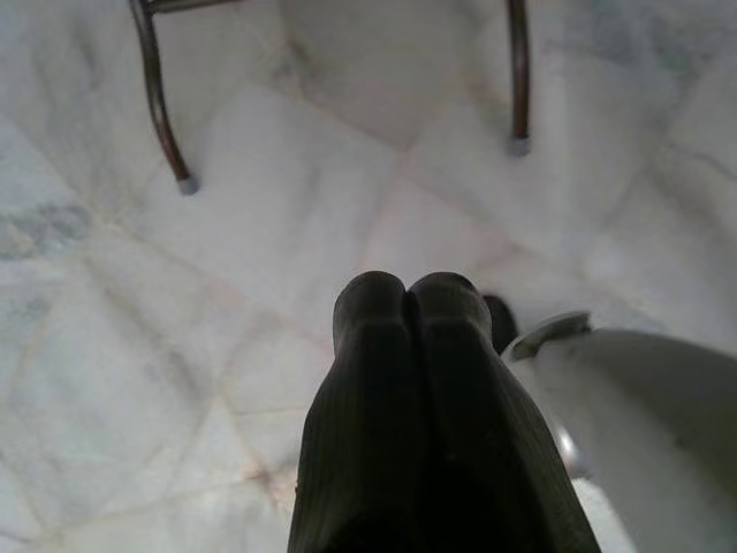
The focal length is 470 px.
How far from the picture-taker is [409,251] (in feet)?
2.120

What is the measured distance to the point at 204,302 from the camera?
689mm

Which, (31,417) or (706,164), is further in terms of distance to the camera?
(31,417)

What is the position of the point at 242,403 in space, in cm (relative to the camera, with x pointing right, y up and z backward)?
(-18.5, -18.1, -68.5)

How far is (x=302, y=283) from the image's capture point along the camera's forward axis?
2.191 ft

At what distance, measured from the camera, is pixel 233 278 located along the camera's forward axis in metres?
0.682

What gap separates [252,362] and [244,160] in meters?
0.287

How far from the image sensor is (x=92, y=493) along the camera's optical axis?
73.2 cm

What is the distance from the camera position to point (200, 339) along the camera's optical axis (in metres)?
0.692

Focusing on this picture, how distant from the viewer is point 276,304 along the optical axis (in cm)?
67.4

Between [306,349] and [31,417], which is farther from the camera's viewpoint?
[31,417]

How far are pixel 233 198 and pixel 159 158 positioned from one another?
12.9cm

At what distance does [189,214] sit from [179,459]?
360 mm

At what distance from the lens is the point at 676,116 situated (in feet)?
1.969

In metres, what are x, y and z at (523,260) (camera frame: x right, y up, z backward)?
(0.200, 0.022, -0.625)

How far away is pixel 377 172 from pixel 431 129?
9.2cm

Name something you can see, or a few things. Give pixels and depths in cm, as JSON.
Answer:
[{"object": "table legs", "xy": [156, 103], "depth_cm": 58.6}]
